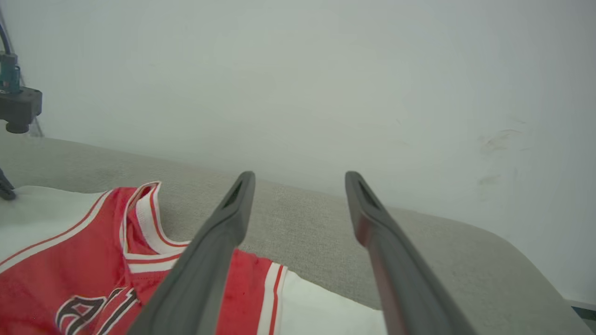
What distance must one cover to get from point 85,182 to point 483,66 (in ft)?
2.418

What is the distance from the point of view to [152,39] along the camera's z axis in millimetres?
550

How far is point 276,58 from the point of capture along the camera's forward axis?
0.508 metres

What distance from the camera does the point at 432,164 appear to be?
53.2cm

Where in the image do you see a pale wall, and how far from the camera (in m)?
(326, 69), 0.497 m

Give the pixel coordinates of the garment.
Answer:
[84, 260]

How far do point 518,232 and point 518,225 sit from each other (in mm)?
24

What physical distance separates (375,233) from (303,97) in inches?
19.33

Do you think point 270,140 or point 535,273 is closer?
point 535,273

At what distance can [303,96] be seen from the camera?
1.738 ft

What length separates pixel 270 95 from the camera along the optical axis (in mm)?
545

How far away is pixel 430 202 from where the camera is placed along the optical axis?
0.570m

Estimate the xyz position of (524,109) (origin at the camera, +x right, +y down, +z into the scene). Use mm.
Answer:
(471, -115, 445)

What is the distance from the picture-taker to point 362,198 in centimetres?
8.6

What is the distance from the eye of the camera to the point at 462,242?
0.341 m

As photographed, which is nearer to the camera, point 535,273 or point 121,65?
point 535,273

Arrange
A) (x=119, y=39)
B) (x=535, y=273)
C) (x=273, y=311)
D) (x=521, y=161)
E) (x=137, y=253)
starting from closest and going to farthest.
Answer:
(x=273, y=311) → (x=137, y=253) → (x=535, y=273) → (x=521, y=161) → (x=119, y=39)

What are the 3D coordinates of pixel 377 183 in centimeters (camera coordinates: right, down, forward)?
(20.8, 4.5, 57.9)

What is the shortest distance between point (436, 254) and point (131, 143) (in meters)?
0.835
